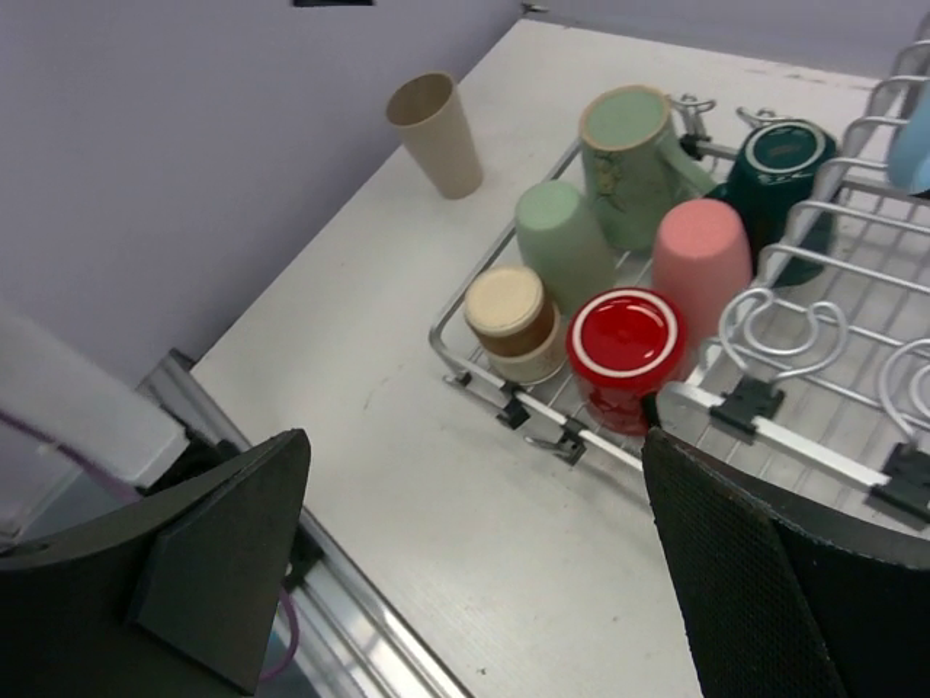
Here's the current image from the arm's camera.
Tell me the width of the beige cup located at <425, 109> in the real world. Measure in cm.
It measures about 7.3 cm.
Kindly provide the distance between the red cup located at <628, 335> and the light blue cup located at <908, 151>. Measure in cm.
About 19.4 cm apart.
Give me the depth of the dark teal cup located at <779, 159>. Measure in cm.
Looks like 38.3 cm.
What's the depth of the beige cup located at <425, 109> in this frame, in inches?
Its depth is about 25.8 in.
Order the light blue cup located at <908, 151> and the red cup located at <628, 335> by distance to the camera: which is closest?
The light blue cup is the nearer one.
